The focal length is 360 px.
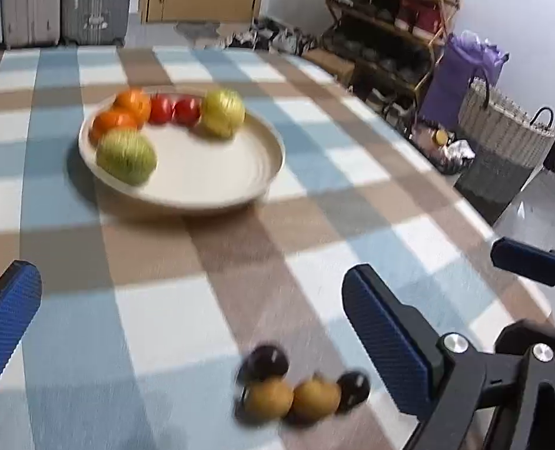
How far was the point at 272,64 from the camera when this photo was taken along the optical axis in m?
0.676

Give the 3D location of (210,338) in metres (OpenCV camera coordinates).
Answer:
(-0.044, 0.083, 0.252)

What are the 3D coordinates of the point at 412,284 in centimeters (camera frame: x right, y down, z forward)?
(13.8, 6.3, 34.7)

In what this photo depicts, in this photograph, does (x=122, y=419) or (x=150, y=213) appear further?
(x=150, y=213)

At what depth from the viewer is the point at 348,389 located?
0.228 meters

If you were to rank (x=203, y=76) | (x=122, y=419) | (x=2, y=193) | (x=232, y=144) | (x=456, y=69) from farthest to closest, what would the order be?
(x=456, y=69) → (x=203, y=76) → (x=232, y=144) → (x=2, y=193) → (x=122, y=419)

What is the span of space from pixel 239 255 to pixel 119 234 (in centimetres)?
10.5

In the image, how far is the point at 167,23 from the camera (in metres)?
2.259

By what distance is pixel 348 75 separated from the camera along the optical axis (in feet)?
6.022

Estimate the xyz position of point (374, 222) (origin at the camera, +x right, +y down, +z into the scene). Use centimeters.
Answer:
(10.9, 0.0, 40.0)

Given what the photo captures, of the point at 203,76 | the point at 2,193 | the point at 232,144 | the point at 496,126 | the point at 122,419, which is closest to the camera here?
the point at 122,419

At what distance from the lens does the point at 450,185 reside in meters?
0.515

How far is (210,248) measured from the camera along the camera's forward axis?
1.021ft

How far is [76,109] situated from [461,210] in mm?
546

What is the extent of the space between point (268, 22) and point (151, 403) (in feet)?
9.408

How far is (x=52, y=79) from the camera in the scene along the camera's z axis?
43.3cm

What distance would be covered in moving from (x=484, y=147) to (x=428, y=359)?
1.287m

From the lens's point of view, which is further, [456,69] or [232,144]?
[456,69]

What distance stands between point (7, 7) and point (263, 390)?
195.3cm

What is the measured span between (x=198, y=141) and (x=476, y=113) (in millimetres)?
1109

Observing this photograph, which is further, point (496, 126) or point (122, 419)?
point (496, 126)

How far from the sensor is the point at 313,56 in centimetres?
184.9

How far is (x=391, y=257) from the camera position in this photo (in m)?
0.367
